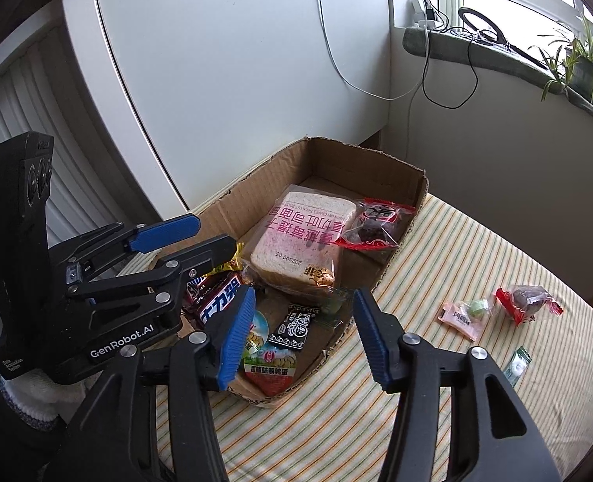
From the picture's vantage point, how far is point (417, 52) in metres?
0.406

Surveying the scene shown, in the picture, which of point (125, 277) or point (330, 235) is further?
point (330, 235)

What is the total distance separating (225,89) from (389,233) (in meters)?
0.283

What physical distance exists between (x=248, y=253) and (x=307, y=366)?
0.114 m

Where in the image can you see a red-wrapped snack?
[526,298]

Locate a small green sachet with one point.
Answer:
[516, 365]

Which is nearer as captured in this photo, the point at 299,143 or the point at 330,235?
the point at 330,235

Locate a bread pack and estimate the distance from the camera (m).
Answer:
(304, 233), 0.216 m

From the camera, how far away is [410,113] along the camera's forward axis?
0.553 metres

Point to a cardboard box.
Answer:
(414, 202)

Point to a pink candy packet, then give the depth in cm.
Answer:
(463, 314), 18.2 cm

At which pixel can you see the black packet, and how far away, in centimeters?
[297,328], 18.4 centimeters

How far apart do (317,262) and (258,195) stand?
4.83 inches

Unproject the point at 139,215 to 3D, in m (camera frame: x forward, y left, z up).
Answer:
(0.402, 0.309, 0.046)

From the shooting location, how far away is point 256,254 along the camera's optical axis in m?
0.218

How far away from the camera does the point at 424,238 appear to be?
245 mm

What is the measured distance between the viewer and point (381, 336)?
7.8 centimetres

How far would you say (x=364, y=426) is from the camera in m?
0.146

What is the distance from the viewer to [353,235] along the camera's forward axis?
0.652ft

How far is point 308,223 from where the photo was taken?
0.221 metres

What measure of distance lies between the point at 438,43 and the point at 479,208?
47.5 cm

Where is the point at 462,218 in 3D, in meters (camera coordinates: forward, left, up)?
(0.250, -0.209, 0.026)

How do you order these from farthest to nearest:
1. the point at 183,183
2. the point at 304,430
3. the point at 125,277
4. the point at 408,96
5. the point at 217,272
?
1. the point at 408,96
2. the point at 183,183
3. the point at 217,272
4. the point at 304,430
5. the point at 125,277
